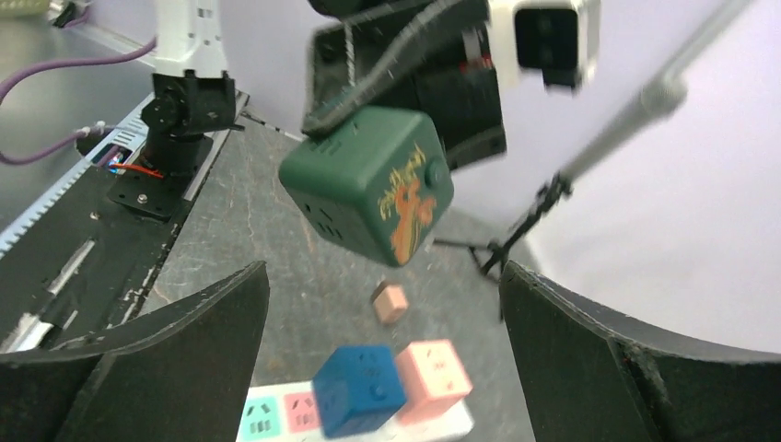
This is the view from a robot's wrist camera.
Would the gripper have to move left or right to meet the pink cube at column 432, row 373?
Right.
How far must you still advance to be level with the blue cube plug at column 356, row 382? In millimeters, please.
Around 28 mm.
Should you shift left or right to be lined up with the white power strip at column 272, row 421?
Left.
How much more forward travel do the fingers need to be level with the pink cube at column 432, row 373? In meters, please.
Around 0.051 m.
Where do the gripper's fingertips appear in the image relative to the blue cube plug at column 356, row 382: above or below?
Above.
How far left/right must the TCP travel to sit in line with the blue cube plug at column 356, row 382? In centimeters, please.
2.6 cm to the left.
